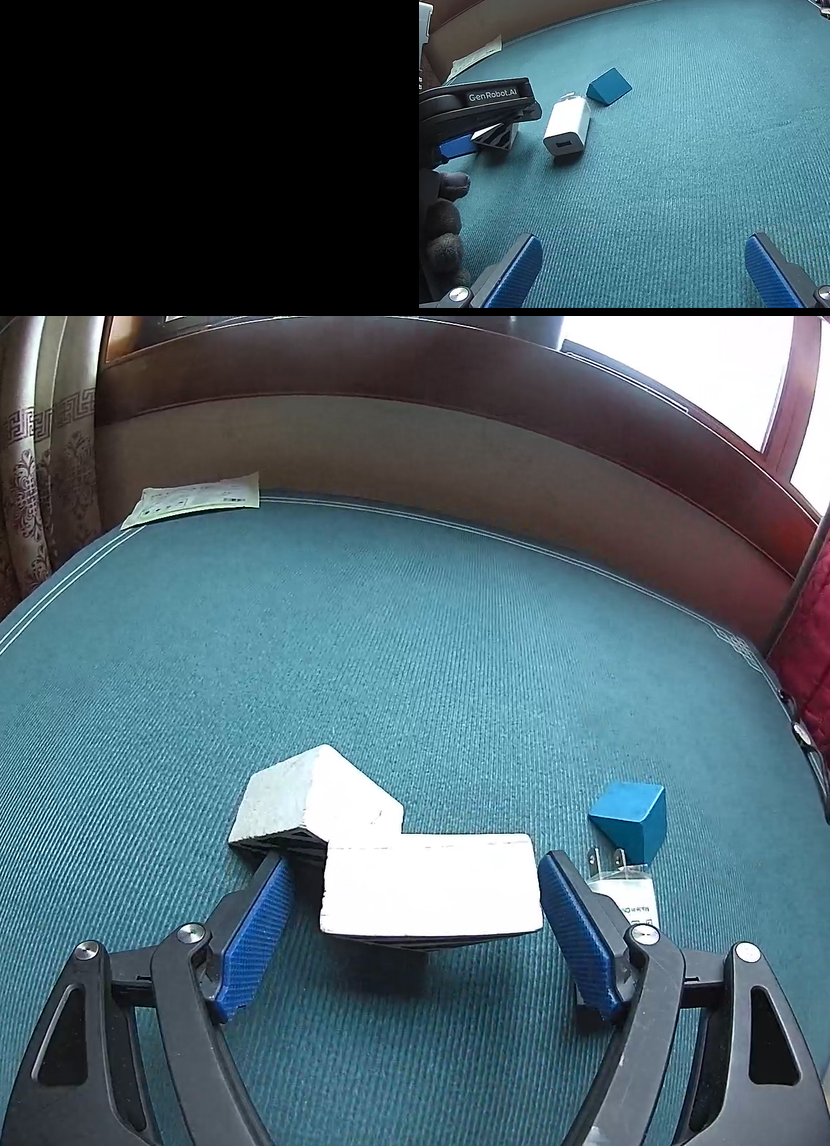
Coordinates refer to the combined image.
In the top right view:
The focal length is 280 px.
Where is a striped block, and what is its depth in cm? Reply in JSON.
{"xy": [498, 139], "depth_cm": 22.1}
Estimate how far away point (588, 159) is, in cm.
19.9
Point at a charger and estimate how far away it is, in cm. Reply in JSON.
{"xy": [567, 134], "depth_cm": 19.6}
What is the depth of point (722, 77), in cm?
23.2
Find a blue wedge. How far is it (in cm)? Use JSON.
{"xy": [608, 87], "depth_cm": 24.4}
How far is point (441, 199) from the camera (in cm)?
13.1
